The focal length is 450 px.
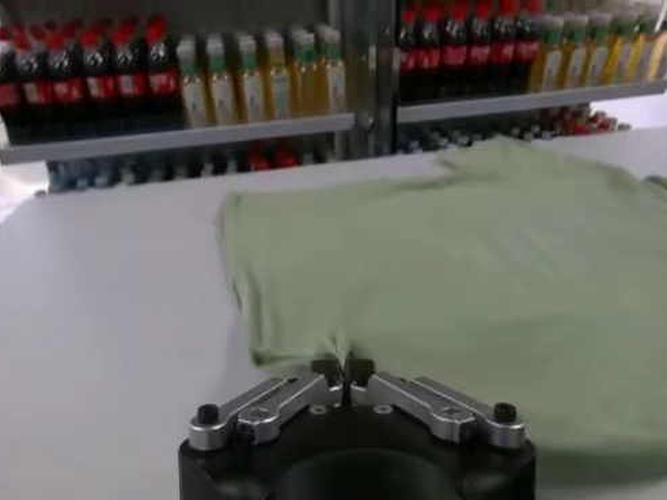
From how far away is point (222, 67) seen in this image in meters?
1.097

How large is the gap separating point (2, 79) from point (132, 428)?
3.483ft

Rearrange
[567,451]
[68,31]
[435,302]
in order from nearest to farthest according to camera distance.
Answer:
[567,451]
[435,302]
[68,31]

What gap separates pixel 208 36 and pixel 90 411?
1.124 meters

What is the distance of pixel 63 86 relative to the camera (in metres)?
1.022

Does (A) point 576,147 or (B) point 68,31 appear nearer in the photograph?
(A) point 576,147

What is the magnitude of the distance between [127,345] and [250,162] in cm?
95.5

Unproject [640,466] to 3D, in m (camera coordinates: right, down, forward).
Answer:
(0.186, 0.131, 0.275)

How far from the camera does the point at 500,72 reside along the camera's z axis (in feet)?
4.216

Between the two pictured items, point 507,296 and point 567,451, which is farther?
point 507,296

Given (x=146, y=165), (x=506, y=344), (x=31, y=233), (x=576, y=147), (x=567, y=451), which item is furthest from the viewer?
(x=146, y=165)

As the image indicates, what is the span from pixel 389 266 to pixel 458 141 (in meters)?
1.050

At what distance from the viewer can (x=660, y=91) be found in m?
1.403

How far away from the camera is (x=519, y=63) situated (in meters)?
1.281

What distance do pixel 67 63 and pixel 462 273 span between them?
3.391 feet

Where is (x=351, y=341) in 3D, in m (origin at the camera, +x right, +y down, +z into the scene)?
(0.014, 0.075, 0.368)

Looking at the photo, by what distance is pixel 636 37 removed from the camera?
132.0cm

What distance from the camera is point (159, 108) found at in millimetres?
1112

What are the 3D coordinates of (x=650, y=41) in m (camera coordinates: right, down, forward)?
(0.906, -0.597, 1.325)

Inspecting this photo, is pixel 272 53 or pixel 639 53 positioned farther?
pixel 639 53

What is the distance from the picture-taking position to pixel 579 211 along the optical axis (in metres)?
0.557

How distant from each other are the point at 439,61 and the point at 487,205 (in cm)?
80.0

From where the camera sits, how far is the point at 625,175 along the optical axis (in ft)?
2.029
